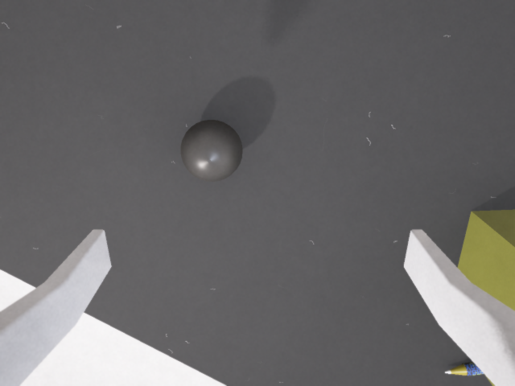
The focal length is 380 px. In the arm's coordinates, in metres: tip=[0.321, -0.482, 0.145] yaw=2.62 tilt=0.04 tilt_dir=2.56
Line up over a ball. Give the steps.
Ball: at (211, 150)
Spot straight below the gripper: (251, 167)
Error right in the picture: about -0.018 m
Error up in the picture: about 0.020 m
Picture right, in the arm's axes = (cos(yaw), sin(yaw)) = (cos(2.62), sin(2.62)) = (-0.867, 0.498)
Picture up, in the arm's axes = (-sin(yaw), cos(yaw)) = (-0.498, -0.867)
Move = error right * picture right + error up * picture up = -0.018 * (-0.867, 0.498) + 0.020 * (-0.498, -0.867) = (0.006, -0.026) m
Goal = tip + move = (0.321, -0.482) + (0.006, -0.026) = (0.327, -0.508) m
Distance to move = sqrt(0.006^2 + (-0.026)^2) = 0.027 m
Lined up to begin with (within 0.02 m)? 0.027 >= 0.02, so no
